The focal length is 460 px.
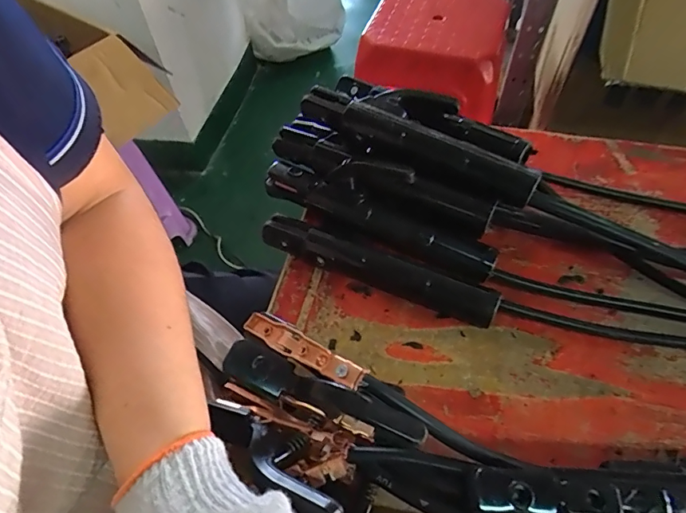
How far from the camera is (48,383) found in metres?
0.223

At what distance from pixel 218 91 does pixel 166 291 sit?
56.51 inches

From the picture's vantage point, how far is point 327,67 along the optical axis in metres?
1.845

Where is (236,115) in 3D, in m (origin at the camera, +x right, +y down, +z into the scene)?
(-0.413, -0.546, 1.803)

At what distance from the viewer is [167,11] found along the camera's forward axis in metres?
1.208

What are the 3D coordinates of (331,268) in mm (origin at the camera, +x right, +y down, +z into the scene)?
(-10, 10, 383)

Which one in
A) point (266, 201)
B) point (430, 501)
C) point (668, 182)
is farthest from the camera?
point (266, 201)

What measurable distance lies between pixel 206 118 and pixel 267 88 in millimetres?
410

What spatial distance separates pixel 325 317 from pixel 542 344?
16.1 centimetres

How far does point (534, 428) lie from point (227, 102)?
1761mm

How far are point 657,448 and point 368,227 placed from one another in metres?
0.244

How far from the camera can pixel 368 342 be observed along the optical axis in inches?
13.65

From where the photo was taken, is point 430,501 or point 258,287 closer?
point 430,501

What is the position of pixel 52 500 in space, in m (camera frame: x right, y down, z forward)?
(-0.145, 0.122, 0.232)

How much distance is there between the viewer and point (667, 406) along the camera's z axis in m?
0.309

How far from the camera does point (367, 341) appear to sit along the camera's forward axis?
34.7 centimetres

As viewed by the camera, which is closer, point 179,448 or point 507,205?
point 179,448

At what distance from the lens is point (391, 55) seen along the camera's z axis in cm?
98.5

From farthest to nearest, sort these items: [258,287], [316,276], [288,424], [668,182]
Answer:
1. [258,287]
2. [668,182]
3. [316,276]
4. [288,424]

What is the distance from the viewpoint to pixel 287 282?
1.259 ft

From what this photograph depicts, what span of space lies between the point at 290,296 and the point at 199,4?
1309 millimetres

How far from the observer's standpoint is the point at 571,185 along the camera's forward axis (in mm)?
416
